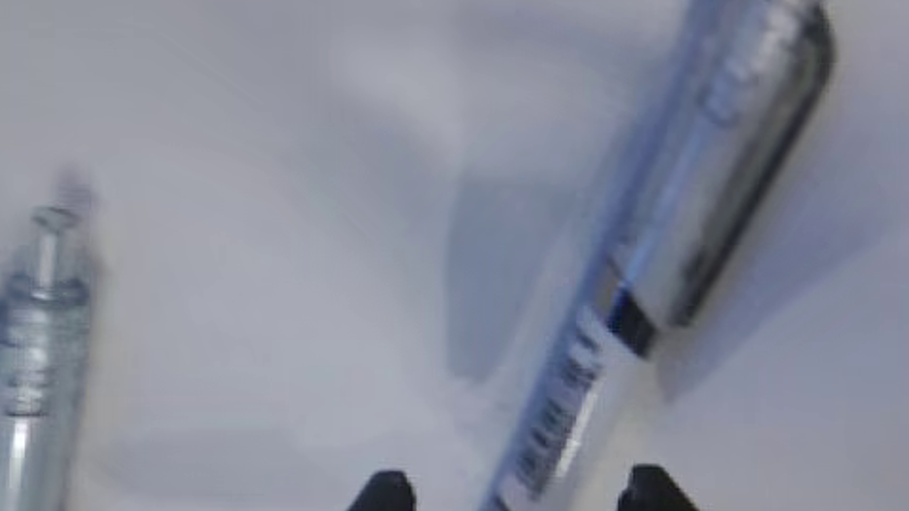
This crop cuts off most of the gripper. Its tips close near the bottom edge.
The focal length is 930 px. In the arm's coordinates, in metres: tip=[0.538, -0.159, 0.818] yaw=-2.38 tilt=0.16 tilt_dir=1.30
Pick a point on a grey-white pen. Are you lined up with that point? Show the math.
Grey-white pen: at (563, 432)
Spot straight below the gripper: (521, 433)
Offset right in the picture ≈ 0.006 m
Offset up in the picture ≈ 0.002 m
Picture right, in the arm's axes = (cos(yaw), sin(yaw)) = (cos(-2.38), sin(-2.38)) = (-0.724, -0.690)
Picture up, in the arm's axes = (-sin(yaw), cos(yaw)) = (0.690, -0.724)
Move = offset right × picture right + offset up × picture up = 0.006 × (-0.724, -0.690) + 0.002 × (0.690, -0.724) = (-0.003, -0.006) m
Goal = tip + move = (0.538, -0.159) + (-0.003, -0.006) = (0.535, -0.165) m
Distance to move = √((-0.003)² + (-0.006)²) = 0.007 m
Lined up (within 0.02 m)? 0.007 < 0.02, so yes
